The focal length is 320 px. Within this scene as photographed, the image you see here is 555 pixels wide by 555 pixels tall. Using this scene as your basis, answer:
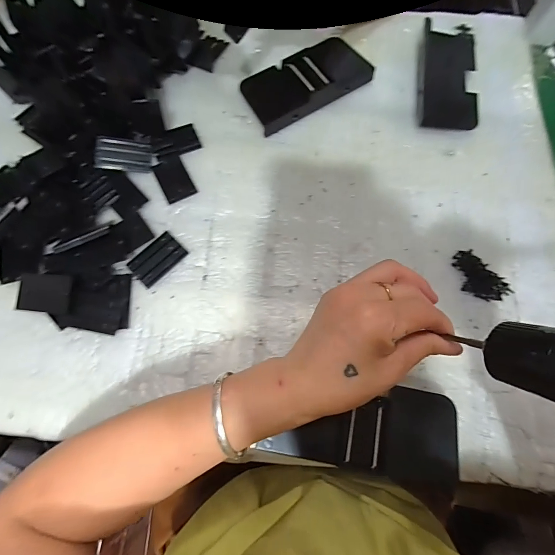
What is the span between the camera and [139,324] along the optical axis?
1.011 feet

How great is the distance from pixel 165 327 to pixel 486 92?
18.64 inches

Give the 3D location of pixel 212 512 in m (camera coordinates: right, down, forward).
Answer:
(-0.072, 0.260, 0.353)

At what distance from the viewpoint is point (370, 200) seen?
0.356 m

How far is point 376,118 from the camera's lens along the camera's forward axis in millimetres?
390

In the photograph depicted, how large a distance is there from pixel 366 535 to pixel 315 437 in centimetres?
7.3

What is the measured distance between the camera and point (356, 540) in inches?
8.95

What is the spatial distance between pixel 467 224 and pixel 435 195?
0.048 m

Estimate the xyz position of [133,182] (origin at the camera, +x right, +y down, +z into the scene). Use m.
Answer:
(-0.157, -0.103, 0.348)

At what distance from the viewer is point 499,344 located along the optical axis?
16.3 centimetres

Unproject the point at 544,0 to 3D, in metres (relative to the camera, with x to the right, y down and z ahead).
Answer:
(0.351, -0.363, 0.419)

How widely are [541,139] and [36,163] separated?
0.582m

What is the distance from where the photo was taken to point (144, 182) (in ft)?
1.154

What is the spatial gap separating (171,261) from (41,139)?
20.7 cm

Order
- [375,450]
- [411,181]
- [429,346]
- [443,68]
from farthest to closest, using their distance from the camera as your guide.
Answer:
[443,68] → [411,181] → [375,450] → [429,346]

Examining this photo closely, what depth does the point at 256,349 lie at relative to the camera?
0.308 meters

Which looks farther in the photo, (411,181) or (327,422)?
(411,181)

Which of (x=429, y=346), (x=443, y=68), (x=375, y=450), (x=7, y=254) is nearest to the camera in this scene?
(x=429, y=346)

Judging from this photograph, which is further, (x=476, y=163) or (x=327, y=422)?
(x=476, y=163)

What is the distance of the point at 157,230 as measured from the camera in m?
0.336

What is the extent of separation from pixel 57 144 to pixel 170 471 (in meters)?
0.352

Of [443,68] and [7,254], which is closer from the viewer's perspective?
[7,254]

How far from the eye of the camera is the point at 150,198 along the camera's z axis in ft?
1.137
